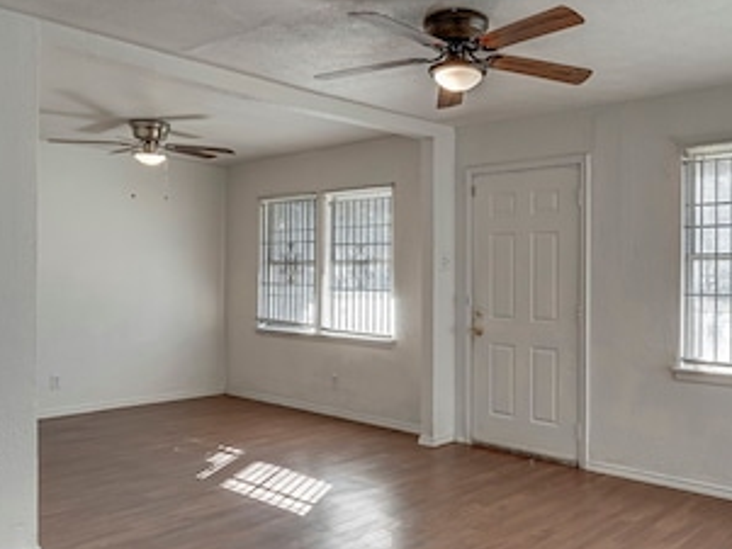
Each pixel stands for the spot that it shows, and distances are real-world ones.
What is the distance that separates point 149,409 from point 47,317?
126 cm

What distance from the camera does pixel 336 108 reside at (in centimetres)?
467

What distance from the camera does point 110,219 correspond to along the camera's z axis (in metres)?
7.17

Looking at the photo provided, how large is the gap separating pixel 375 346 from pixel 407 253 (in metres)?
0.89

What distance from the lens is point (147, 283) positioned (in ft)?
24.3

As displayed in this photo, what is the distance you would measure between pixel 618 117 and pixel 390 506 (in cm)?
290

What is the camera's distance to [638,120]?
4404 millimetres

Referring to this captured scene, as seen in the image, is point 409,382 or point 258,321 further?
point 258,321

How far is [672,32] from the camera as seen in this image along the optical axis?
317 cm

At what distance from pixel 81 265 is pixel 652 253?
17.2ft

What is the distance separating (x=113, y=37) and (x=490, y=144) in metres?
2.78

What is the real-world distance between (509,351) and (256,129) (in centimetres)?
277

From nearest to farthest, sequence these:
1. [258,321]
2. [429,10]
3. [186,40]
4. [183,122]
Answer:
[429,10], [186,40], [183,122], [258,321]

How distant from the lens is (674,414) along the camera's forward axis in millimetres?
4210

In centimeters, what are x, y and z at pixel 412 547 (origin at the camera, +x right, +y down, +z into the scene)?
(24, 134, 341)

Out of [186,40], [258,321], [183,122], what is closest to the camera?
[186,40]

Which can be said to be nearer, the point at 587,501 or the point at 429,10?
the point at 429,10

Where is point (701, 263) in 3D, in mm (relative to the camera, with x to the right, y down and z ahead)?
(2113, -69, 4131)

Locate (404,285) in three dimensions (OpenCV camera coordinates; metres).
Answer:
(0.37, 0.10, 6.14)

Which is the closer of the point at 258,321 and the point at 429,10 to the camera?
the point at 429,10

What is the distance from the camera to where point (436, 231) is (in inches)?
213

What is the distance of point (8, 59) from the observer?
131 inches

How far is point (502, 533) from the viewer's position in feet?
11.7
